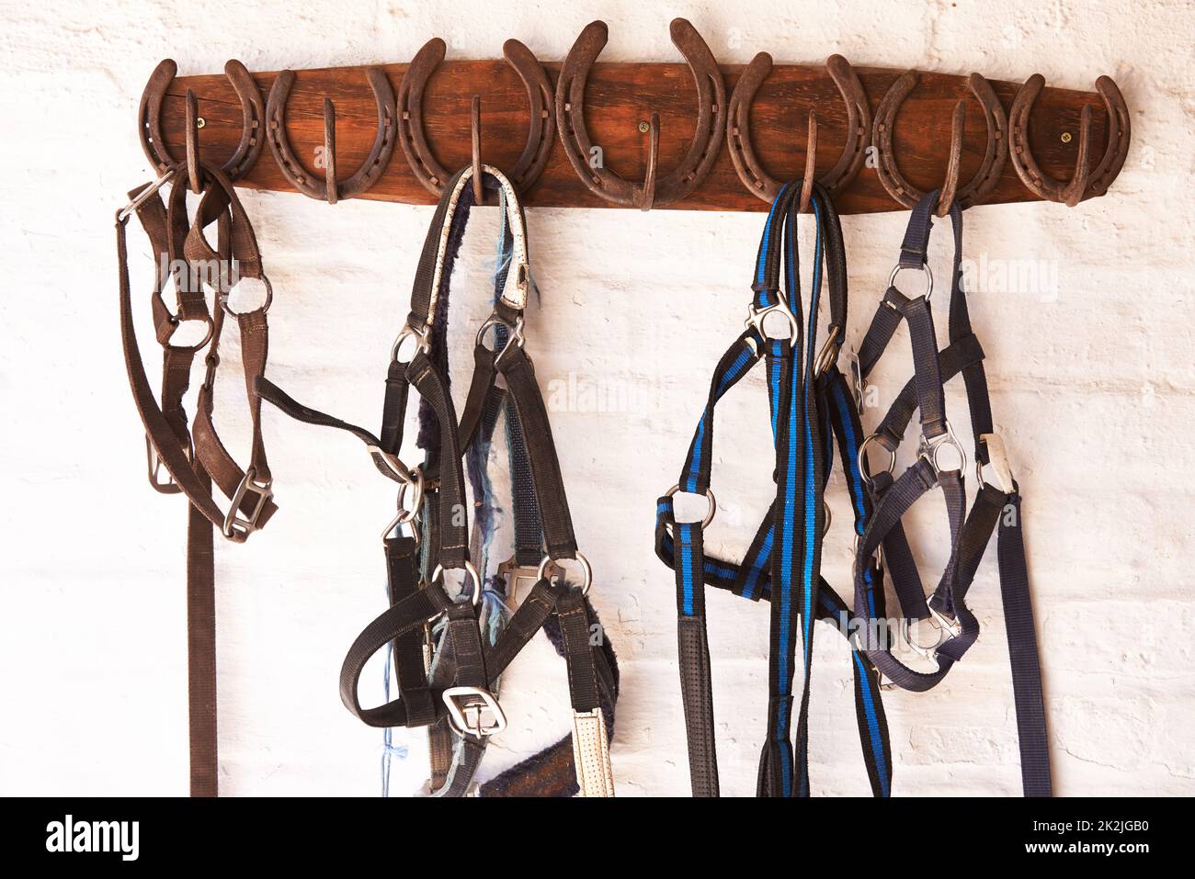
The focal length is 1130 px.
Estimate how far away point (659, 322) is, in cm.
104.2
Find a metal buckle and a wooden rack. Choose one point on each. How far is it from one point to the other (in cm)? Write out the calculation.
Metal buckle: at (240, 522), depth ~ 98.9 cm
Wooden rack: at (626, 127), depth ~ 99.1 cm
Gap across the image ~ 48.3 cm
Depth gap = 99.1 - 98.9 = 0.2 cm
Distance = sqrt(gap across the image**2 + depth gap**2) = sqrt(48.3**2 + 0.2**2) = 48.3 cm
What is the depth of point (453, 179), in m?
0.969
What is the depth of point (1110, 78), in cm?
102.8
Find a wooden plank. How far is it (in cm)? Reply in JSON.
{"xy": [620, 131], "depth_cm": 99.1}
